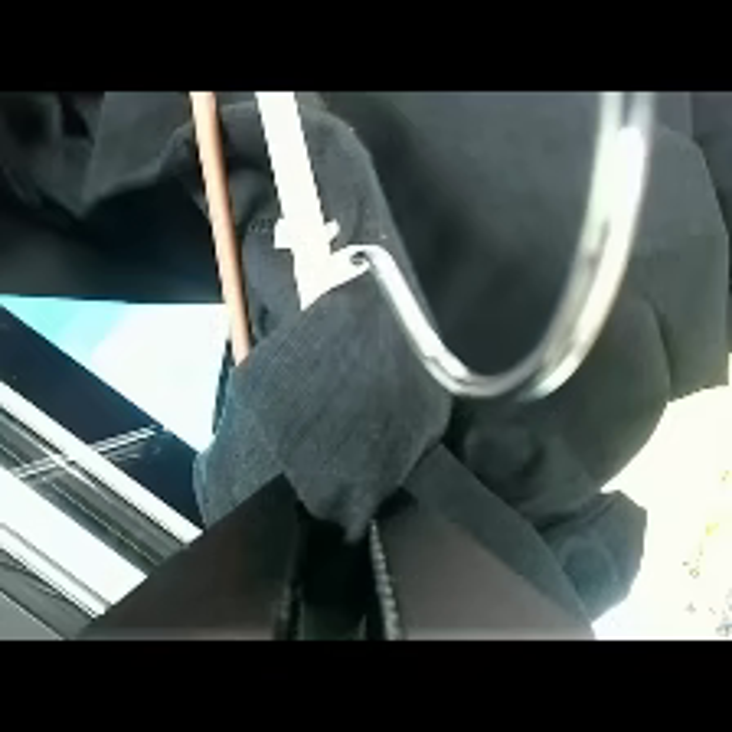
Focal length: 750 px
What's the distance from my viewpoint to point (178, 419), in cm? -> I'd say 46.1 centimeters.
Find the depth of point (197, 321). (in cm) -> Roughly 45.5 centimeters.
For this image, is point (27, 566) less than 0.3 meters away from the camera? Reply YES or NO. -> NO
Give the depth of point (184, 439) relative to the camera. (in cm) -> Close to 46.2 centimeters.
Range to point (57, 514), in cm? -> Estimated at 47.1 centimeters.
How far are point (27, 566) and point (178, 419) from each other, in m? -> The distance is about 0.133 meters.
